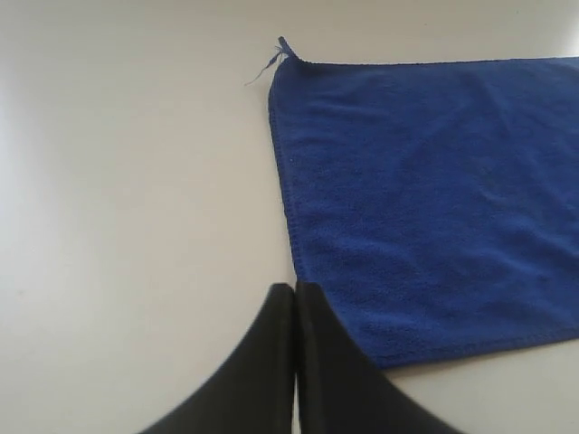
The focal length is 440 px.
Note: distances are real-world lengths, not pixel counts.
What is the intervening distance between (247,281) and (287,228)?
0.050 m

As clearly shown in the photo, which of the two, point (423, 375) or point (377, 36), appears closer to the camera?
point (423, 375)

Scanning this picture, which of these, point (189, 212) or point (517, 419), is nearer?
point (517, 419)

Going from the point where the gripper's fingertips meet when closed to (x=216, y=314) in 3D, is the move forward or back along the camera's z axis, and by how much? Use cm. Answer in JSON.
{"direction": "forward", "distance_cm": 13.1}

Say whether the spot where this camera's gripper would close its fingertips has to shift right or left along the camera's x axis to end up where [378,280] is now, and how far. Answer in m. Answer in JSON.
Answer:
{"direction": "right", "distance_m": 0.054}

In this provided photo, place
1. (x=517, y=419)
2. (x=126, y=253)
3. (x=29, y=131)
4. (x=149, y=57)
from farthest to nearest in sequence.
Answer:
(x=149, y=57)
(x=29, y=131)
(x=126, y=253)
(x=517, y=419)

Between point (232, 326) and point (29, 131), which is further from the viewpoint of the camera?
point (29, 131)

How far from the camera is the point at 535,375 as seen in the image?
0.788ft

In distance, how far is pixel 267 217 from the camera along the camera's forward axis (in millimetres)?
304

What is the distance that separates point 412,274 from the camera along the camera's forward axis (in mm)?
277

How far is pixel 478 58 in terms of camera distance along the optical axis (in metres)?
0.477

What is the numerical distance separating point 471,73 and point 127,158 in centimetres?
33.6

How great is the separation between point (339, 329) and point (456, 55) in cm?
45.8

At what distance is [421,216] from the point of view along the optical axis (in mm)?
311

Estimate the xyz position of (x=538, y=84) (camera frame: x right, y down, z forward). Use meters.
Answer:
(0.245, -0.110, 0.440)

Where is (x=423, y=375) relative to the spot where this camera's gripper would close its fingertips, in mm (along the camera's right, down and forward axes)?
(70, 62, 116)

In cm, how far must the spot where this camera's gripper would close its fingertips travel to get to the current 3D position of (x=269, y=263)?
15.9

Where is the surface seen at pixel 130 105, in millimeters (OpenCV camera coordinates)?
(-134, -78, 383)

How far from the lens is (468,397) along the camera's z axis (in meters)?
0.229

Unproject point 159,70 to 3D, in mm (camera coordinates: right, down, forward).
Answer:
(-122, -120, 425)

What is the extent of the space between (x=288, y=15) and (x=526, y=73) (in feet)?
0.866

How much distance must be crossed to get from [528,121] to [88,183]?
0.367 m

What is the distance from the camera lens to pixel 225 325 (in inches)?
9.72

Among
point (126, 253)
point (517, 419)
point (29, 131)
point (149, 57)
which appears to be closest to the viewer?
point (517, 419)

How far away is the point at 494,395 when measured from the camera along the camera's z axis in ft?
0.758

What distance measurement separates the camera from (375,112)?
39.3cm

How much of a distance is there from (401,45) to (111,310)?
1.299ft
